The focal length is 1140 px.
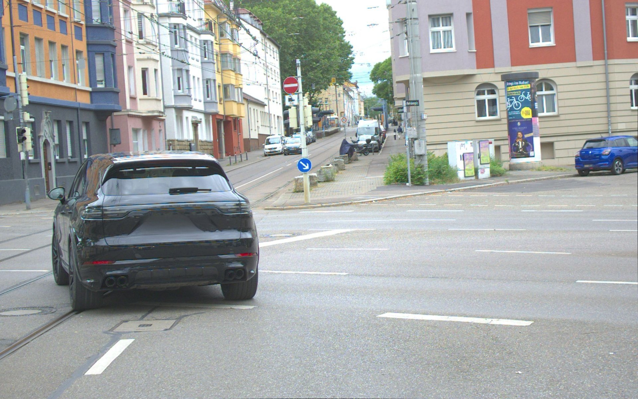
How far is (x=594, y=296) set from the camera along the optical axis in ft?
40.4

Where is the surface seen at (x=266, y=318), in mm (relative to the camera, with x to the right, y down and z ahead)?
(-487, 1190, 11074)

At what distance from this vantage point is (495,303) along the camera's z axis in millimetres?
11824

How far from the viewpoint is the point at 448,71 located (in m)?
53.4

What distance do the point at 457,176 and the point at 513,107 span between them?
13.2 meters

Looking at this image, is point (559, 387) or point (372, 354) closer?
point (559, 387)

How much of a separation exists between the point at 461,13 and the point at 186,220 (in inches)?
1729

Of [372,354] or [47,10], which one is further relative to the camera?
[47,10]

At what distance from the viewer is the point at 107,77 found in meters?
59.2

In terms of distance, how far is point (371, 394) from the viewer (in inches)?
303

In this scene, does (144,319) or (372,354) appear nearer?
(372,354)

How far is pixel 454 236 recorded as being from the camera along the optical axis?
19878 millimetres

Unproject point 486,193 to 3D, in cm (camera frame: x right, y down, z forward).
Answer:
(505, -5, 3386)

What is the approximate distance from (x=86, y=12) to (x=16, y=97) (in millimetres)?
16381

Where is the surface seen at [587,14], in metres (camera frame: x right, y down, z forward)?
(12.64, -8.36, 53.04)

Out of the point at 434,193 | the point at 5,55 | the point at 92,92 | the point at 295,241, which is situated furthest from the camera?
the point at 92,92

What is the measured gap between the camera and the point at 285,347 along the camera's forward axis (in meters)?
9.48

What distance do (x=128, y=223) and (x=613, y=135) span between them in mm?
35074

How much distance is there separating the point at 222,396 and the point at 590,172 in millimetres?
37461

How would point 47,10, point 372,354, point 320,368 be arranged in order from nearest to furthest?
point 320,368, point 372,354, point 47,10

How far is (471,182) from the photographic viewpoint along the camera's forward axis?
3858cm

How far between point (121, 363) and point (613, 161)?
120 ft

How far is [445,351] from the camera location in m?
9.26
